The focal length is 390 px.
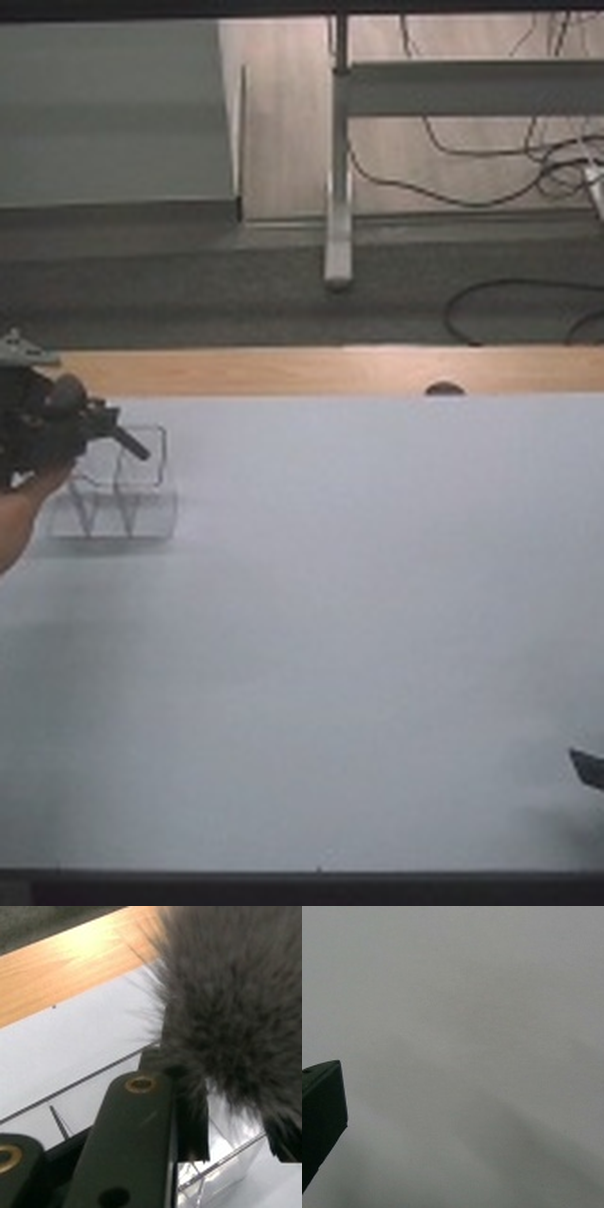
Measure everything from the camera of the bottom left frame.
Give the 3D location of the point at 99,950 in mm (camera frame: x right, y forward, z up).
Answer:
(-48, 389, 104)

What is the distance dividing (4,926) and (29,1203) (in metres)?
1.459

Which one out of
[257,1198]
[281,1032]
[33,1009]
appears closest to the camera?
[281,1032]

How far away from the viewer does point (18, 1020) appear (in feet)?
1.063

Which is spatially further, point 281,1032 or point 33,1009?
point 33,1009

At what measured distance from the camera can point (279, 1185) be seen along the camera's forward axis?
24.0cm

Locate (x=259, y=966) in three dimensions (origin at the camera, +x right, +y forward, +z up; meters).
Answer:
(0.020, 0.069, 0.017)

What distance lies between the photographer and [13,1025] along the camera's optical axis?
322 mm

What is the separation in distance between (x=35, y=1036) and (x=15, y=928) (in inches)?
46.33

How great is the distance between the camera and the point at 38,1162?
0.066m

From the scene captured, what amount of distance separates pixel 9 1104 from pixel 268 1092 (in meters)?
0.246

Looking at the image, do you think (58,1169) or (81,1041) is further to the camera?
(81,1041)

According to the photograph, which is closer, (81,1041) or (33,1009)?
(81,1041)

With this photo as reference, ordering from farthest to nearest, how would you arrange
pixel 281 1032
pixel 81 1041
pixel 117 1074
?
pixel 81 1041
pixel 117 1074
pixel 281 1032

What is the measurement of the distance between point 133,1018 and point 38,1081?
8.6 cm

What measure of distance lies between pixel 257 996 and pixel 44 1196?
5.1 centimetres

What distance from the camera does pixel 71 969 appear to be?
1.239 feet

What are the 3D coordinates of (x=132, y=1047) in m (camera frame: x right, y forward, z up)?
(-0.013, 0.304, 0.008)

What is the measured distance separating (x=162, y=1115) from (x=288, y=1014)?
0.098 ft

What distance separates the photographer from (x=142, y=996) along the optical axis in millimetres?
328

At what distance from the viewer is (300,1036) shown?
0.068 m

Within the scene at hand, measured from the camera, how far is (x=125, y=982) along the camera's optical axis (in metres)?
0.337

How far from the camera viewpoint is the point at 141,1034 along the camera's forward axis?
31.0 centimetres
